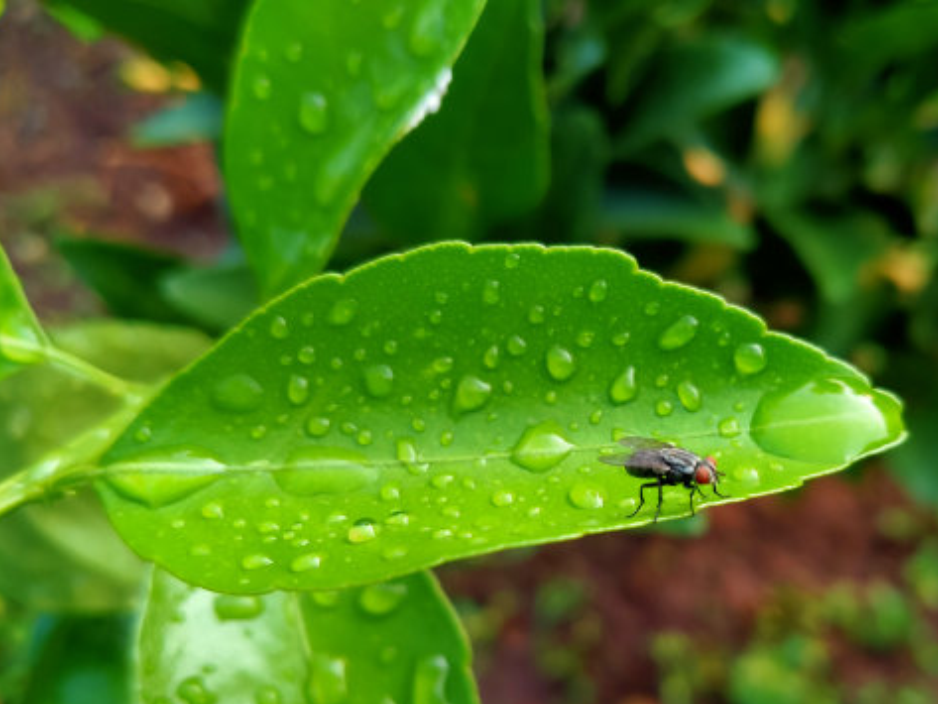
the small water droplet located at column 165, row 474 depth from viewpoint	3.4 in
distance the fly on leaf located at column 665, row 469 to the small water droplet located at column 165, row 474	1.2 in
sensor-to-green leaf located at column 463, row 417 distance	3.4 in
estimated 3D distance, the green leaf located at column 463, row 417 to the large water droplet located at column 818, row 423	0.8 in
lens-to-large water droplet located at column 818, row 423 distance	3.4 in
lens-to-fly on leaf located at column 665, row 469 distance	3.8 in
